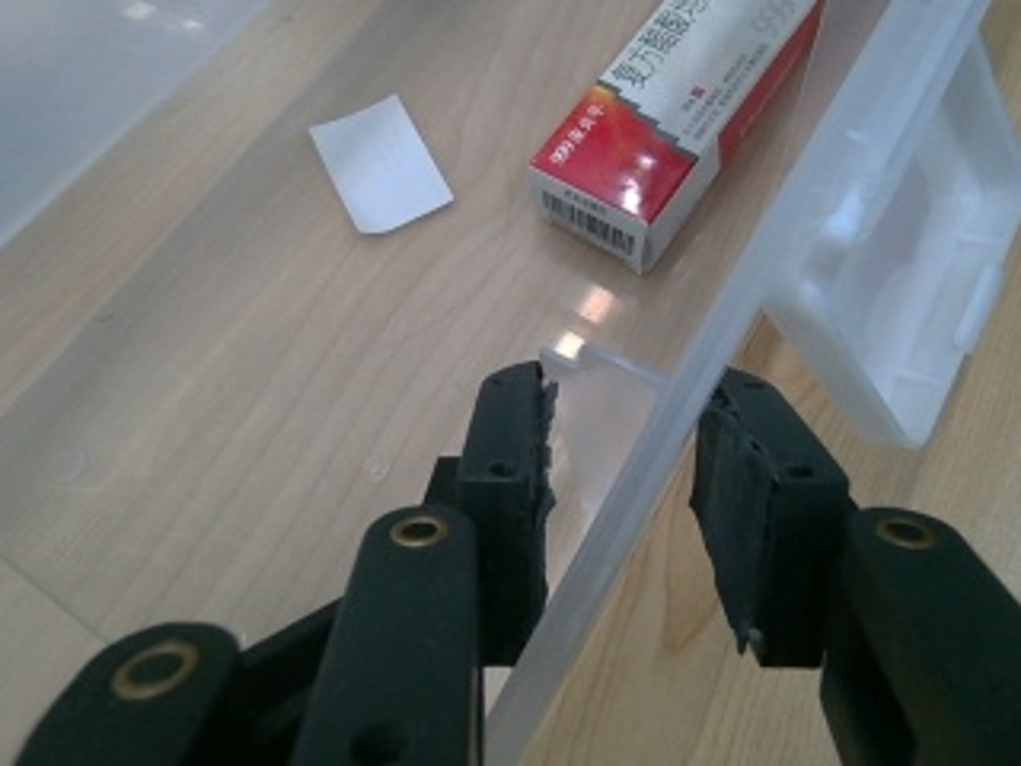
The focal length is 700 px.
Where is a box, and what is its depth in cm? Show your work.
Pixel: (633, 154)
Endpoints: (616, 62), (734, 149)
Size in the image = √((734 - 616)² + (149 - 62)²) = 147 px
Actual size ≈ 4.4 cm
Depth = focal length · actual size / size in the image = 700 · 4.4 / 147 = 21.0 cm
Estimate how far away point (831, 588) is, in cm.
7.5
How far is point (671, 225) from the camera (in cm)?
19.8
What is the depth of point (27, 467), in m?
0.199
